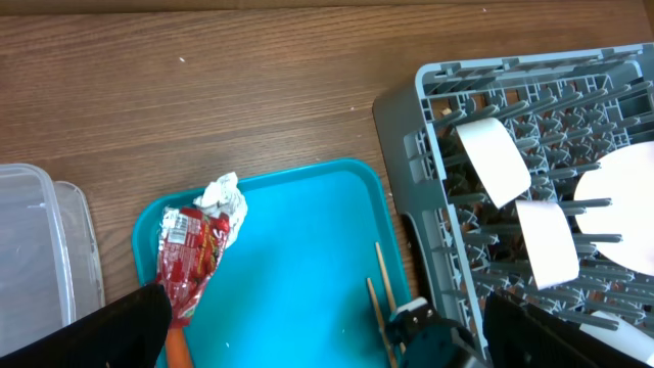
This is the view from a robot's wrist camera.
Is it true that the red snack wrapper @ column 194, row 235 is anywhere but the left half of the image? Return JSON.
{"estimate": "no"}
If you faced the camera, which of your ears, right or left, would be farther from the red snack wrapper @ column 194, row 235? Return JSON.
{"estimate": "left"}
